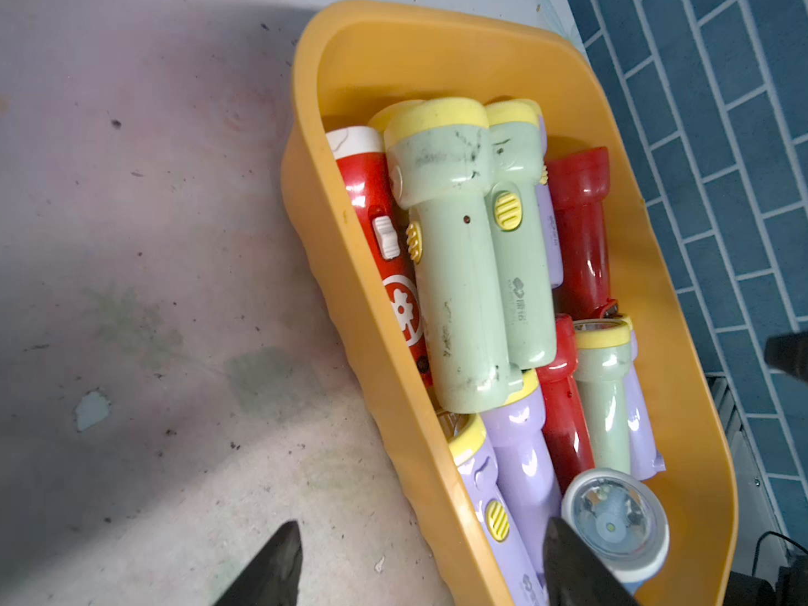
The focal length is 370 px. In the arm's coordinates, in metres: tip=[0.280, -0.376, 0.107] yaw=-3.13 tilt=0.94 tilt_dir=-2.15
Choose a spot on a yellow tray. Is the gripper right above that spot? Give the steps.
Yellow tray: at (377, 54)
Going straight down, the gripper lands at: (297, 479)
Offset right in the image ~ -0.001 m
Offset up in the image ~ 0.167 m
Image right, in the arm's axes = (cos(yaw), sin(yaw)) = (cos(-3.13), sin(-3.13)) = (-1.000, -0.012)
Image up, in the arm's axes = (-sin(yaw), cos(yaw)) = (0.012, -1.000)
Move = offset right * image right + offset up * image up = -0.001 * (-1.000, -0.012) + 0.167 * (0.012, -1.000) = (0.003, -0.167) m
Goal = tip + move = (0.280, -0.376) + (0.003, -0.167) = (0.283, -0.543) m
Length of the move = sqrt(0.003**2 + (-0.167)**2) = 0.167 m
Lined up (within 0.02 m)? 0.167 >= 0.02, so no
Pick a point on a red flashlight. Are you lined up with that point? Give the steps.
Red flashlight: at (355, 144)
Going straight down, the gripper lands at: (297, 479)
Offset right in the image ~ -0.003 m
Offset up in the image ~ 0.130 m
Image right, in the arm's axes = (cos(yaw), sin(yaw)) = (cos(-3.13), sin(-3.13)) = (-1.000, -0.012)
Image up, in the arm's axes = (-sin(yaw), cos(yaw)) = (0.012, -1.000)
Move = offset right * image right + offset up * image up = -0.003 * (-1.000, -0.012) + 0.130 * (0.012, -1.000) = (0.005, -0.130) m
Goal = tip + move = (0.280, -0.376) + (0.005, -0.130) = (0.285, -0.506) m
Length of the move = sqrt(0.005**2 + (-0.130)**2) = 0.130 m
Lined up (within 0.02 m)? 0.130 >= 0.02, so no
